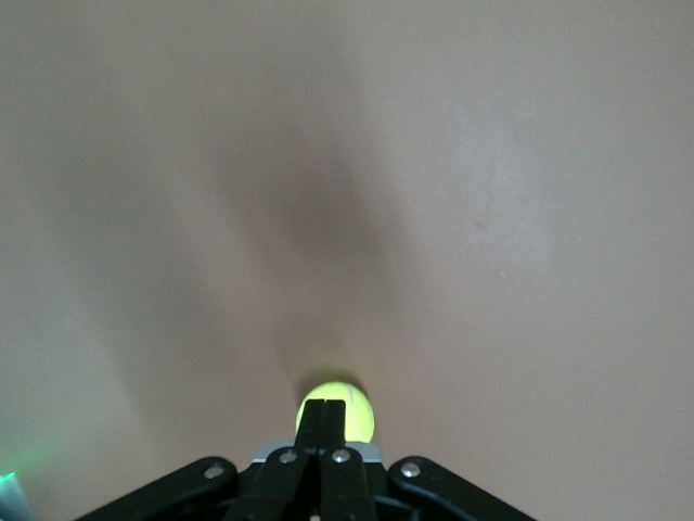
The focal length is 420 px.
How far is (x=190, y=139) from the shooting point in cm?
36.1

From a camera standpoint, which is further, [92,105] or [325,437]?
[92,105]

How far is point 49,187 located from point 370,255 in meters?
0.307

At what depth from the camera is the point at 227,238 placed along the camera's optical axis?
382 mm

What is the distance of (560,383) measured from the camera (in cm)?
37.0

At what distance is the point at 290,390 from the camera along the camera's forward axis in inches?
16.24

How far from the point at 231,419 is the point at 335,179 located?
0.267m

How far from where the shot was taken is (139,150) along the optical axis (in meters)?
0.369

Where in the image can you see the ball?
(352,406)

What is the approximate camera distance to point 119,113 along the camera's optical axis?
1.189 feet

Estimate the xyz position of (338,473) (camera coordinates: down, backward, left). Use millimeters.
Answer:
(55, -109, 3)

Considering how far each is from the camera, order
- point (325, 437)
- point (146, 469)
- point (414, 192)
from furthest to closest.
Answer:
point (146, 469)
point (414, 192)
point (325, 437)

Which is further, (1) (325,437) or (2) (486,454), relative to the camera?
(2) (486,454)

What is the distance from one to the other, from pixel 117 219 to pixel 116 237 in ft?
0.056

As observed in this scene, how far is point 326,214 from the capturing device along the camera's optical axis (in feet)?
1.191

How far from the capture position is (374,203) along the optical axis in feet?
1.163

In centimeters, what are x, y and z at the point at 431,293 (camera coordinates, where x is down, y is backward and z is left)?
(2.5, -36.8, -7.0)

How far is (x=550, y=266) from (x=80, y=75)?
1.412 ft
